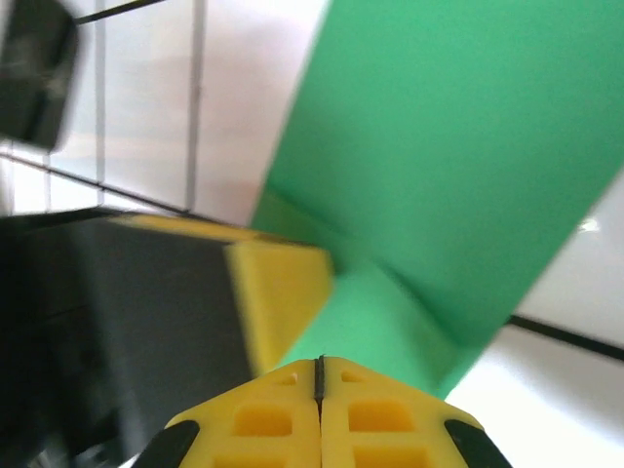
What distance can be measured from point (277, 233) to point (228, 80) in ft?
0.220

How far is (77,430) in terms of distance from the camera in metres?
0.093

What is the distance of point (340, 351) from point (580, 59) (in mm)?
105

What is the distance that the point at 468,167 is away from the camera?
10.1 centimetres

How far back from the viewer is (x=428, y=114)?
4.17 inches

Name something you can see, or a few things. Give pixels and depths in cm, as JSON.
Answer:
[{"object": "green paper", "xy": [458, 156], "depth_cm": 10.2}]

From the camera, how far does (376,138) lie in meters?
0.117

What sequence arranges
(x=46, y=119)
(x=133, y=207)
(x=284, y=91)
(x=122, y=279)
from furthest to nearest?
(x=133, y=207) → (x=284, y=91) → (x=46, y=119) → (x=122, y=279)

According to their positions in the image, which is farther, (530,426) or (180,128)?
(180,128)

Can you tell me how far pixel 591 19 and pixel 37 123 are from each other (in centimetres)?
14.4

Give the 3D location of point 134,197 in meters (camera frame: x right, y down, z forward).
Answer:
(-0.101, -0.023, 0.218)

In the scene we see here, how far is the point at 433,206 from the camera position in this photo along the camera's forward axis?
10.8cm

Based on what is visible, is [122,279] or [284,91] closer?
[122,279]

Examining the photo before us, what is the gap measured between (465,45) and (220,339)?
96mm

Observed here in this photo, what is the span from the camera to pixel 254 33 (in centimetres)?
14.5

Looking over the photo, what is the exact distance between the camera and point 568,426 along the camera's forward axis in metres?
0.092

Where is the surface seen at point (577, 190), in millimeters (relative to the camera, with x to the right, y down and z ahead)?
(60, -11, 86)

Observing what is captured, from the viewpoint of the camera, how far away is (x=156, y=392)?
0.297 feet
